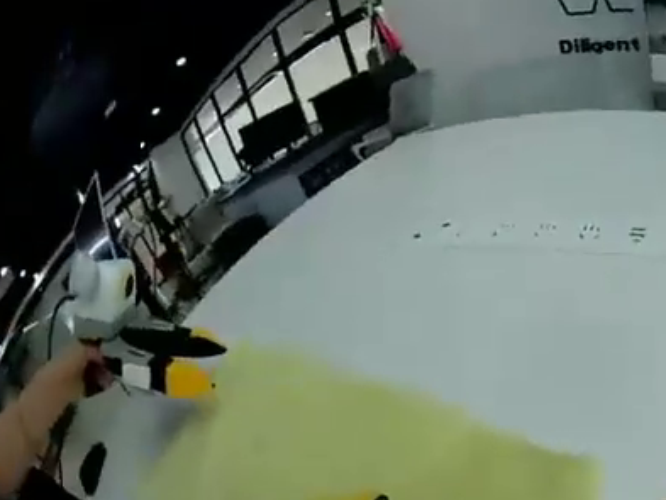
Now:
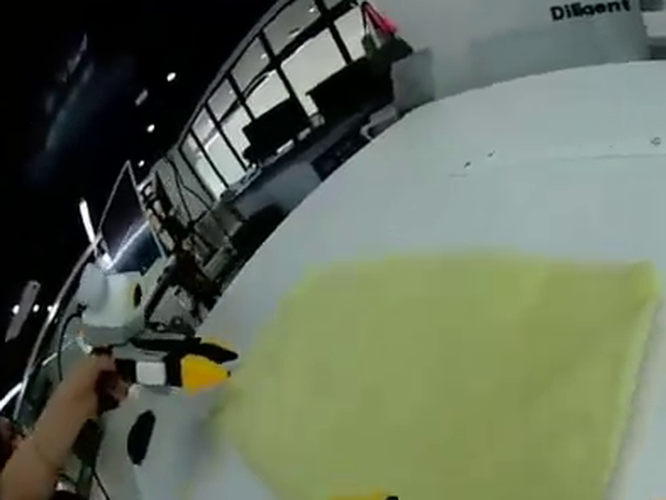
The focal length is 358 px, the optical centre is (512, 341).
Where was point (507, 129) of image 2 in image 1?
[476, 187]
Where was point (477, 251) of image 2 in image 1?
[394, 379]
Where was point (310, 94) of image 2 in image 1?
[313, 101]
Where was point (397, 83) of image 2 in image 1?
[394, 104]
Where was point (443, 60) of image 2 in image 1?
[444, 83]
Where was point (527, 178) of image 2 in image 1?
[477, 271]
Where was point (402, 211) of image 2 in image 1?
[340, 286]
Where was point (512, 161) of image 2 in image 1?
[467, 239]
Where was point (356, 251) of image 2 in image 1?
[286, 332]
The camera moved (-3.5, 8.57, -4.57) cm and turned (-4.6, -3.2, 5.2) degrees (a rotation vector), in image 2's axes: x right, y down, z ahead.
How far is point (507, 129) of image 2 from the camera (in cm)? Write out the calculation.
In image 1: (476, 187)
Lens distortion: too large to triangulate
Estimated depth ~ 47.0 cm
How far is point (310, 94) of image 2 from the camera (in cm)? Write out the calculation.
In image 1: (313, 101)
Lens distortion: too large to triangulate
Estimated depth ~ 258.4 cm
